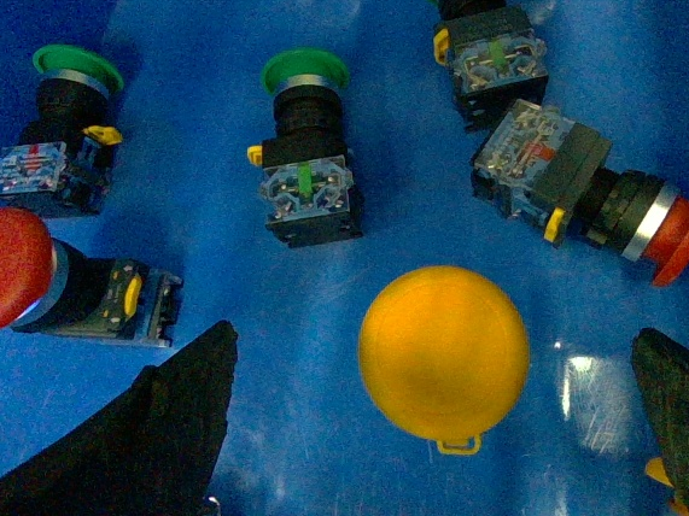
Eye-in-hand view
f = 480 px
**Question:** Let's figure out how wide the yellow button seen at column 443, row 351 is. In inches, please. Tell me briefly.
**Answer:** 1.4 inches, roughly.

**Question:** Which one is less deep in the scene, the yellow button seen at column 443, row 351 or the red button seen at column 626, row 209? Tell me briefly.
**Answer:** the yellow button

